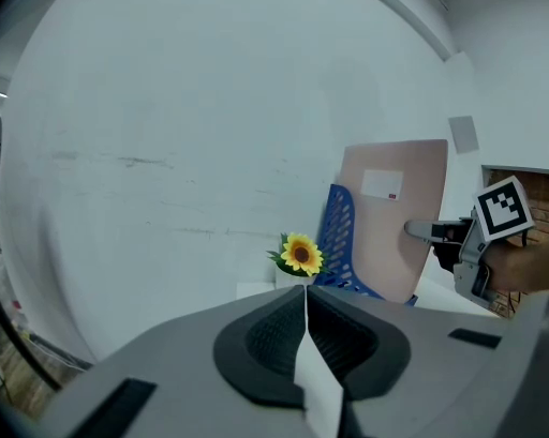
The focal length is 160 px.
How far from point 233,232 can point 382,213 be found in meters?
0.347

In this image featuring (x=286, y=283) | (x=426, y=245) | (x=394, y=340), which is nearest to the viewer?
(x=394, y=340)

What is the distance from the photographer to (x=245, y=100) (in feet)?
1.125

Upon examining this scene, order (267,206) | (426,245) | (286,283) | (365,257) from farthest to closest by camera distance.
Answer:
(267,206) → (286,283) → (365,257) → (426,245)

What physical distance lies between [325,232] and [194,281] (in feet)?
1.229

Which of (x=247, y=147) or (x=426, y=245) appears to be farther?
(x=247, y=147)

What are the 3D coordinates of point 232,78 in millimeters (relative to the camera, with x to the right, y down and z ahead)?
(-119, -344, 322)

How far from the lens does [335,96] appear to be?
0.378 meters

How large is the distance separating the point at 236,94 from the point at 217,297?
0.538m

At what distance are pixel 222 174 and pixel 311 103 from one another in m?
0.304

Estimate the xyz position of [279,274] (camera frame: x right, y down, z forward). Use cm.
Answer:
(0.9, 12.8, 36.3)

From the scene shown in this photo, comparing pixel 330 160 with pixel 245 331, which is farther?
pixel 330 160

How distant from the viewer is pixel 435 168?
0.606 feet

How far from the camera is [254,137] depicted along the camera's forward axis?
0.371m

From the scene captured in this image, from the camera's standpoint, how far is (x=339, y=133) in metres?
0.407

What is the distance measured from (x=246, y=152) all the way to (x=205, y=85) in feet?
0.664

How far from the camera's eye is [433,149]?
7.32 inches

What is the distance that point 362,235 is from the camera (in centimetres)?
30.7

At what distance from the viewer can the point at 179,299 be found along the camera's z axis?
1.388ft

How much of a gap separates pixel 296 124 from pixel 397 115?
0.426 metres

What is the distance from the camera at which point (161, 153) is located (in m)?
0.336

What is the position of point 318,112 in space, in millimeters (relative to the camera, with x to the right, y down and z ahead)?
(116, -295, 383)

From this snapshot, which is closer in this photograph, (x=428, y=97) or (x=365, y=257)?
(x=365, y=257)
